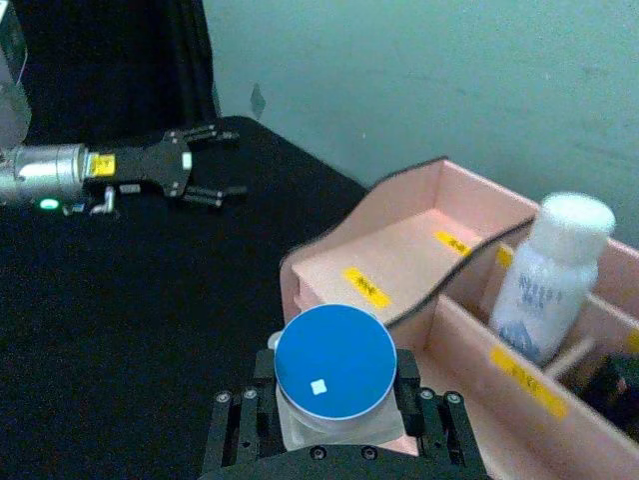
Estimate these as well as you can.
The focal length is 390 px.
Depth reading at the spot at 314,178? (in cm) No need to be exact. Answer in JSON.
=> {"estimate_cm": 64}
Depth reading at the spot at 121,134? (in cm) No need to be exact. Answer in JSON.
=> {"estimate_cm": 92}
Depth reading at the spot at 224,425? (in cm) No need to be exact. Answer in JSON.
=> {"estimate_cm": 12}
Depth reading at the spot at 41,64? (in cm) No need to be exact. Answer in JSON.
=> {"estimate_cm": 78}
Depth reading at the spot at 577,73? (in cm) No need to be exact. Answer in JSON.
=> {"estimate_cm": 33}
Depth reading at the spot at 565,35? (in cm) No need to be exact. Answer in JSON.
=> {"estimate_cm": 32}
Find the depth of the spot at 251,433. (in cm) No need to be exact. Answer in JSON.
=> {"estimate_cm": 12}
